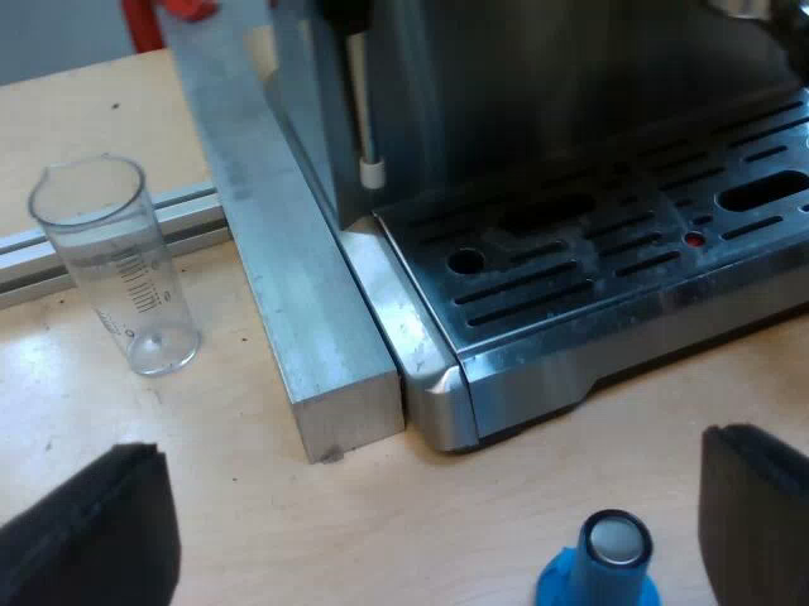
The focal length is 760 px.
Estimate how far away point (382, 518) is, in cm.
36.2
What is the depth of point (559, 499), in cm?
36.3
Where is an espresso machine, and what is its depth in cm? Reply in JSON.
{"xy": [607, 253], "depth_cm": 39.0}
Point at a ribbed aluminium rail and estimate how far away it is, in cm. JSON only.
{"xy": [190, 220], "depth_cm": 48.0}
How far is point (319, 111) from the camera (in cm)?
38.4
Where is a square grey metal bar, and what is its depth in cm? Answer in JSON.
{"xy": [304, 316], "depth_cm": 38.2}
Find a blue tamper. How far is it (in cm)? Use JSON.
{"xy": [601, 562], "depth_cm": 26.9}
